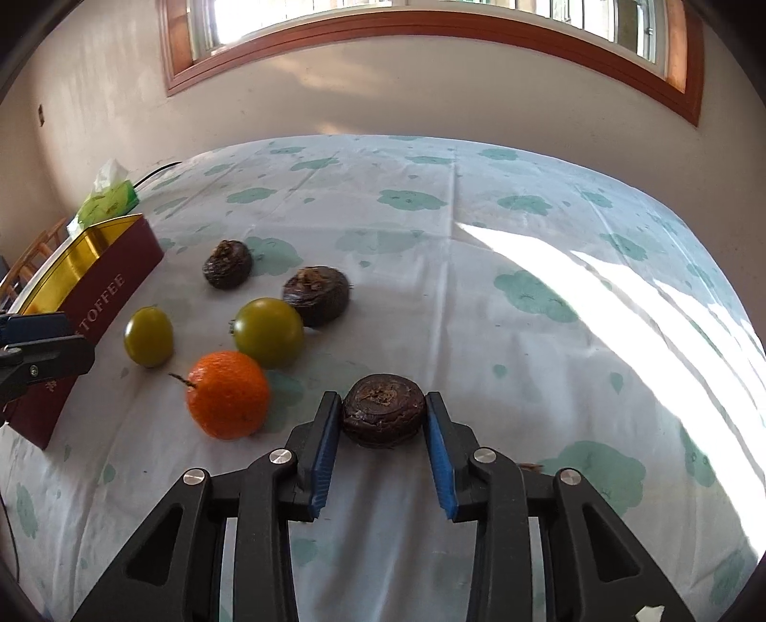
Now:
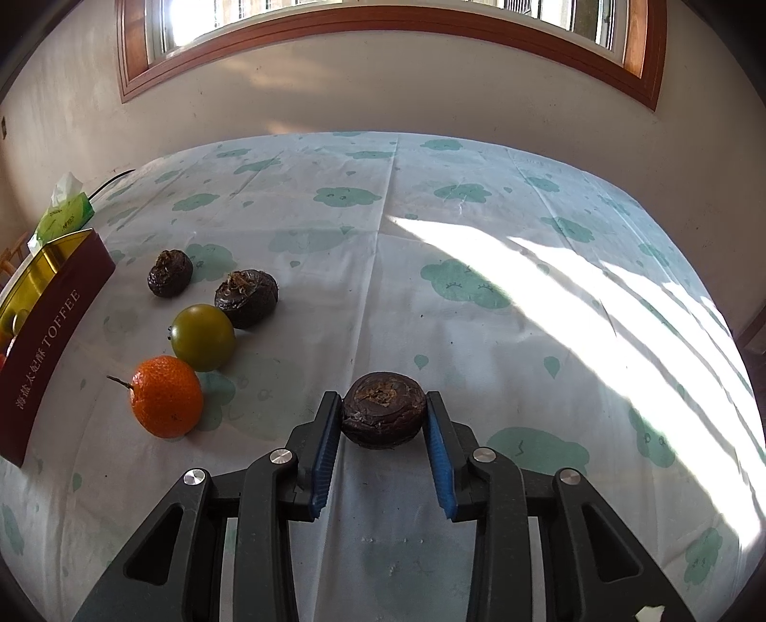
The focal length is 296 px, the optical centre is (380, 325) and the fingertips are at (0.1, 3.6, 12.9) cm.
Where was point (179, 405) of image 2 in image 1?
[250, 405]
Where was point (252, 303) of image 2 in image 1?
[326, 300]
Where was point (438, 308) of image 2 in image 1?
[513, 319]
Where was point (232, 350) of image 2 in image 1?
[301, 349]
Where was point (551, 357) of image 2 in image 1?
[615, 373]
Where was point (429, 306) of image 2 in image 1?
[504, 317]
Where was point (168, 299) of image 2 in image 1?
[225, 291]
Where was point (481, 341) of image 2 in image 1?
[554, 354]
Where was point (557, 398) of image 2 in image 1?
[621, 414]
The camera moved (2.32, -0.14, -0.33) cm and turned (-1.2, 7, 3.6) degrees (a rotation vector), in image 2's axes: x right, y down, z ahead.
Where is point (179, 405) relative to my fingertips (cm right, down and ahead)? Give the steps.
In image 1: (250, 405)
Lens distortion: too large to triangulate
Depth by eye ~ 10.5 cm
Right of the camera ~ -8.9 cm
Down from the camera ~ 3.6 cm
From the fingertips = (right, down, depth) - fingertips = (-8.9, 3.6, 10.5) - (0.1, 3.6, 12.9) = (-9.0, 0.0, -2.4) cm
Is that point where the fingertips would close? no
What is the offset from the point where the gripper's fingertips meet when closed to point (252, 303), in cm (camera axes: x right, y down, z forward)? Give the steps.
In image 1: (326, 300)
Lens distortion: too large to triangulate
Depth by eye ~ 15.1 cm
Right of the camera ~ -7.0 cm
Down from the camera ~ -1.2 cm
From the fingertips = (right, down, depth) - fingertips = (-7.0, -1.2, 15.1) - (0.1, 3.6, 12.9) = (-7.1, -4.8, 2.2) cm
Is that point where the fingertips would close? no
